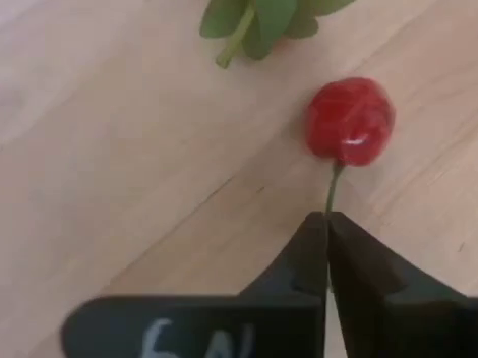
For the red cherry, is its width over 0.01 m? Yep
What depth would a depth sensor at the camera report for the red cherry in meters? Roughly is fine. Approximately 0.09 m
